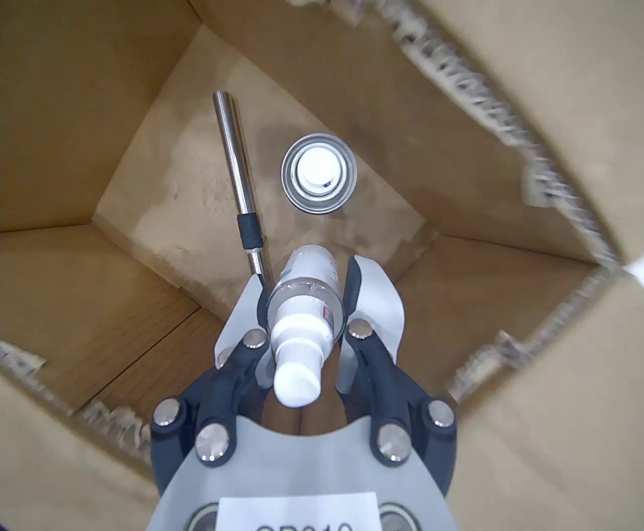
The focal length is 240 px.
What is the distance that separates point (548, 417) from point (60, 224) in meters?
0.365

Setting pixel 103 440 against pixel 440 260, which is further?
pixel 440 260

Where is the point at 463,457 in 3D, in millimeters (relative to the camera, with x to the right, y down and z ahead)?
(68, 90, 107)

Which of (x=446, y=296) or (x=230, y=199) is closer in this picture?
(x=446, y=296)

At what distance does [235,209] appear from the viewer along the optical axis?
0.238 m

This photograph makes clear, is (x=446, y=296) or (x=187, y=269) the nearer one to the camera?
(x=446, y=296)

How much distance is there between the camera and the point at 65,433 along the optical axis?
0.113 metres

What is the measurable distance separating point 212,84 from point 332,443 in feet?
0.896

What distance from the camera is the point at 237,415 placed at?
2.59 inches

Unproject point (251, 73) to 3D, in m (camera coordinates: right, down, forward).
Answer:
(-0.058, -0.169, 0.208)

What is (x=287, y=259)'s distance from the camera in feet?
0.816

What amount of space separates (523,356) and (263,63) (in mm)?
257

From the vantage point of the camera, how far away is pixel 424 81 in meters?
0.090

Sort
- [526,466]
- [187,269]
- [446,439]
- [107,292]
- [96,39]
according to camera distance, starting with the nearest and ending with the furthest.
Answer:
1. [446,439]
2. [526,466]
3. [96,39]
4. [107,292]
5. [187,269]

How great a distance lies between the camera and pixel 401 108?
116 mm

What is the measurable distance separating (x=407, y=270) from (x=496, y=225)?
0.111m

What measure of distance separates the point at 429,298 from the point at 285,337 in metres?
0.145

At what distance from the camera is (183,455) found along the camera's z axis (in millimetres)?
59

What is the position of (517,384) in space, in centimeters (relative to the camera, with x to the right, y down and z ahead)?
(8.8, 5.3, 10.1)

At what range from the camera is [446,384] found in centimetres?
12.6

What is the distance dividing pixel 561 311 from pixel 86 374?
252 mm

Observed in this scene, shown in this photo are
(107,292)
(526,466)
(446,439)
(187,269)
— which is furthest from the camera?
(187,269)

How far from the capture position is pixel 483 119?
85 mm
